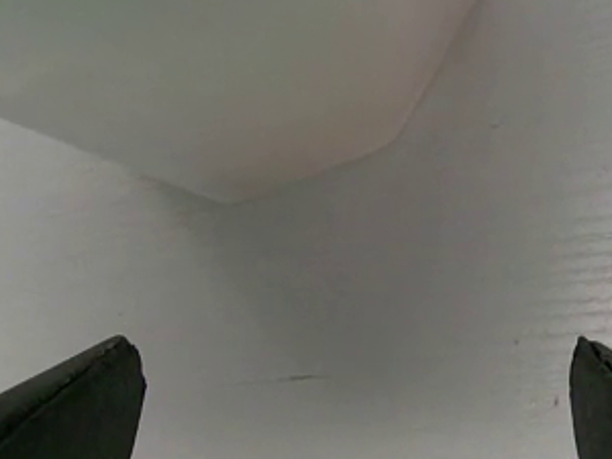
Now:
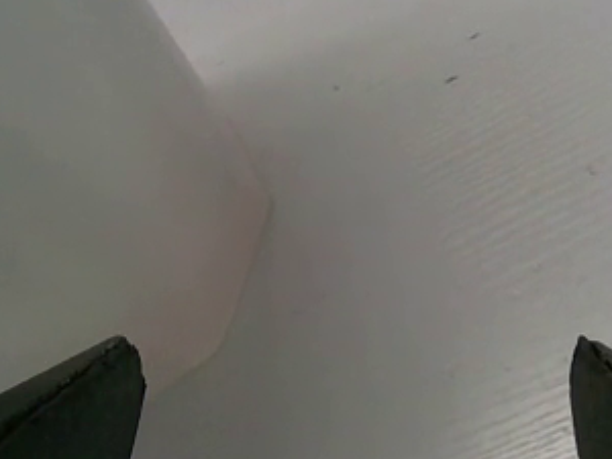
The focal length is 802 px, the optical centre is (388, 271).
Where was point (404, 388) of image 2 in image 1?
[604, 253]
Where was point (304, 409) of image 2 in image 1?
[479, 242]
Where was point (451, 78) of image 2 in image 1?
out of view
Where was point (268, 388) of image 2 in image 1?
[440, 206]
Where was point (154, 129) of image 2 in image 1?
out of view
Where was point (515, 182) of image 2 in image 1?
out of view
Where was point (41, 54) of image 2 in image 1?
out of view
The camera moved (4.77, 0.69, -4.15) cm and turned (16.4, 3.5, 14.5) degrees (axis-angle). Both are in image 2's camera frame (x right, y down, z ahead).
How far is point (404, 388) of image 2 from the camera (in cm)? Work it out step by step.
Same point in image 1: (604, 253)
Lens distortion: small
Without the rotation = (604, 253) rotated by (-16.4, -3.5, -14.5) degrees = (575, 435)
Shift in x = 575 − 404 = 171 px
Pixels from centre = 575 − 388 = 187 px
Depth = (focal length × move right − pixels from centre × move ahead) / shift = (802 × 4.77 − 187 × (-4.15)) / 171 = (3825.54 − (-776.05)) / 171 = 4601.59 / 171 = 26.9 cm
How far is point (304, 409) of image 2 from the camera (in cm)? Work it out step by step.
Same point in image 1: (479, 242)
Lens distortion: small
Without the rotation = (479, 242) rotated by (-16.4, -3.5, -14.5) degrees = (451, 456)
Shift in x = 451 − 304 = 147 px
Pixels from centre = 451 − 388 = 63 px
Depth = (focal length × move right − pixels from centre × move ahead) / shift = (802 × 4.77 − 63 × (-4.15)) / 147 = (3825.54 − (-261.45)) / 147 = 4086.99 / 147 = 27.8 cm
